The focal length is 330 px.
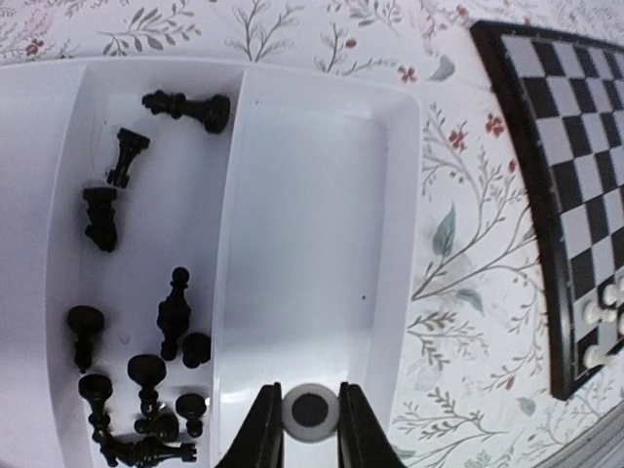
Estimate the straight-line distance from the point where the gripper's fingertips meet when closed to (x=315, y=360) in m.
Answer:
0.070

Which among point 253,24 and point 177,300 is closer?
point 177,300

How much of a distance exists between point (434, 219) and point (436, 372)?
0.295 ft

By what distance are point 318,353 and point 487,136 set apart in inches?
6.57

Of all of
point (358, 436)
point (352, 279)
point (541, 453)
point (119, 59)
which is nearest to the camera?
point (358, 436)

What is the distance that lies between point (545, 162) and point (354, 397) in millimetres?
193

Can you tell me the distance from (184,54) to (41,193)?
0.112 metres

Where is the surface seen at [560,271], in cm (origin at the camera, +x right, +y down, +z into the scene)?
(16.6, 2.8, 17.6)

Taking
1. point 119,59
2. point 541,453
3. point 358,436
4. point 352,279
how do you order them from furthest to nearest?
point 541,453 > point 352,279 > point 119,59 > point 358,436

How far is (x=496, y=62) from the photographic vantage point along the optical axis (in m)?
0.178

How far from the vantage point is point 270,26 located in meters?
0.168

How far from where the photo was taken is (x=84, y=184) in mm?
139

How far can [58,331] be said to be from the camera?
0.122 m

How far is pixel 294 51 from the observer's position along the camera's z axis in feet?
0.557

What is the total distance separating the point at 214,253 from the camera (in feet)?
0.511

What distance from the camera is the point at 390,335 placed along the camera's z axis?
14.6 centimetres

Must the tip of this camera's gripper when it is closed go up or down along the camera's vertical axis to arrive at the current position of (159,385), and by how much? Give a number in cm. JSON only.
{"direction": "down", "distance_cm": 2.9}

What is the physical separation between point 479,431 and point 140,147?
268 mm

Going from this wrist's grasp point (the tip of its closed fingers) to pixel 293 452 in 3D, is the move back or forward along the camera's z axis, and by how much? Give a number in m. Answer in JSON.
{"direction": "back", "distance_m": 0.033}

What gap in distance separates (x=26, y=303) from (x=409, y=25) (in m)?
0.288

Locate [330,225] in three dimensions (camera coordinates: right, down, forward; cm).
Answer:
(1.0, -0.2, 16.6)

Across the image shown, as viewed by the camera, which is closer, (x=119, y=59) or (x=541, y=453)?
(x=119, y=59)

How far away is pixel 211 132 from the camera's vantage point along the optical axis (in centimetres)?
15.1

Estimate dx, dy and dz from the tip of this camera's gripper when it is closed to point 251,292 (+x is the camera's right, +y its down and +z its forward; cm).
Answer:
(-2.9, -2.1, 6.4)

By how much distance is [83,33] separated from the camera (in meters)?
0.150

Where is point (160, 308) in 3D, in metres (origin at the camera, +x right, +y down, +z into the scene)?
(-0.068, 0.036, 0.140)
